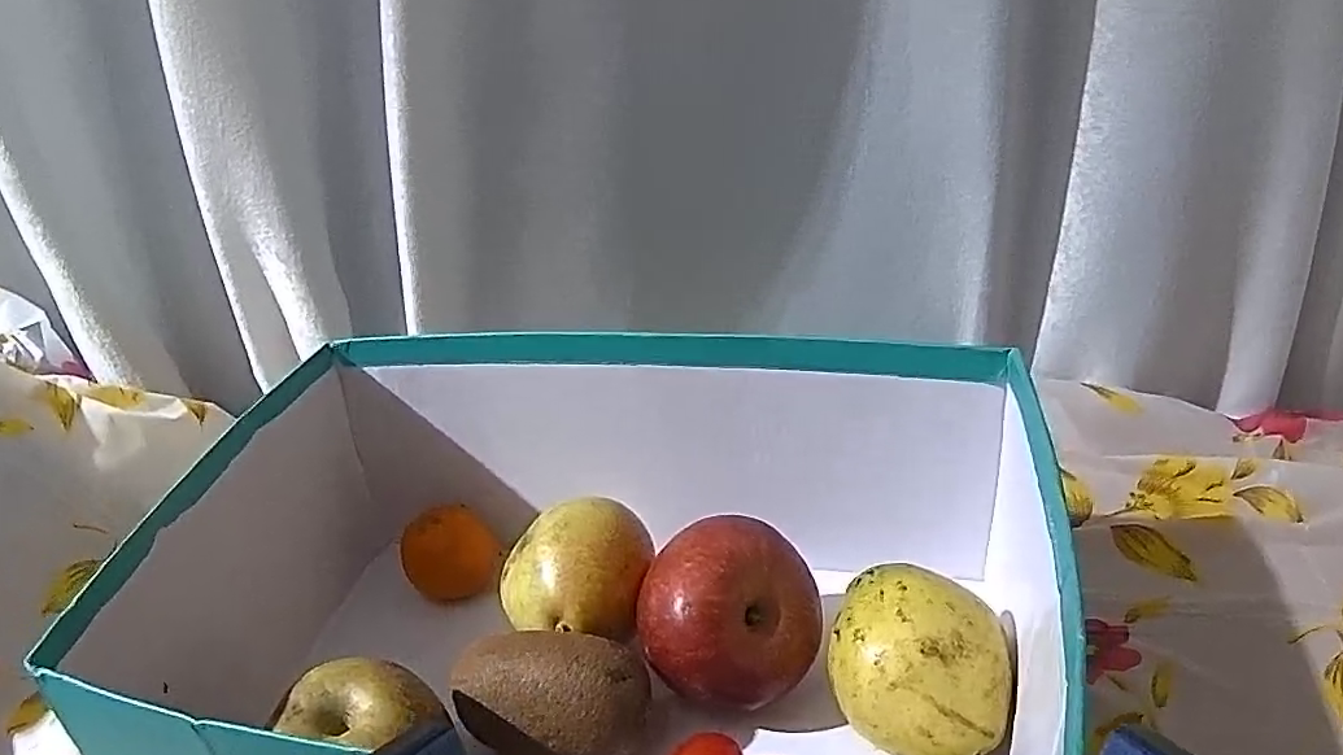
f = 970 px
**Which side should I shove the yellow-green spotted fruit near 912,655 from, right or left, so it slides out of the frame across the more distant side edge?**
right

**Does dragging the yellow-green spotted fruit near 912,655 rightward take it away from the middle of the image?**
yes

